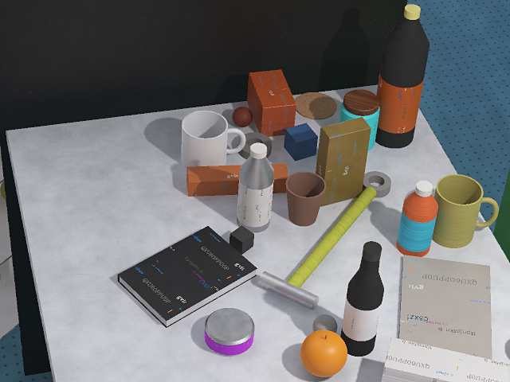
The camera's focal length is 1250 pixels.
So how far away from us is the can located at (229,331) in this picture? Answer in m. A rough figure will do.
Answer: 2.1 metres
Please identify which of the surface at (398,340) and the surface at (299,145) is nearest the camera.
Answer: The surface at (398,340)
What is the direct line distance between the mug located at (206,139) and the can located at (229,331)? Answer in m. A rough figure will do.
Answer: 0.4 metres
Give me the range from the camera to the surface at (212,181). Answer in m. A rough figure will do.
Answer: 2.4 metres
